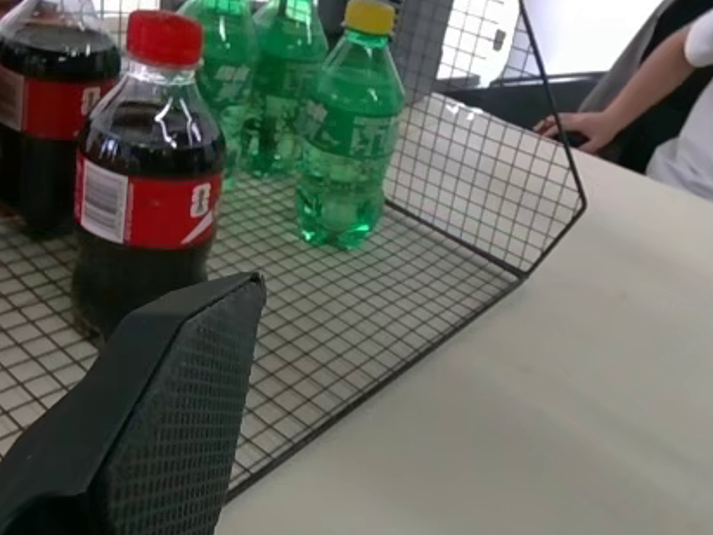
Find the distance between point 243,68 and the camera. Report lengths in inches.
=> 17.2 inches.
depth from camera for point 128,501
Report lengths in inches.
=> 2.6 inches.
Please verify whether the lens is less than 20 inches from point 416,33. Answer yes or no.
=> No.
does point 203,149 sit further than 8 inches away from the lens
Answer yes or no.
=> Yes.
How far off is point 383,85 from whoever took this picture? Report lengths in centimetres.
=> 40.9 centimetres.
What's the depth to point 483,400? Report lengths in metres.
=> 0.363 metres.
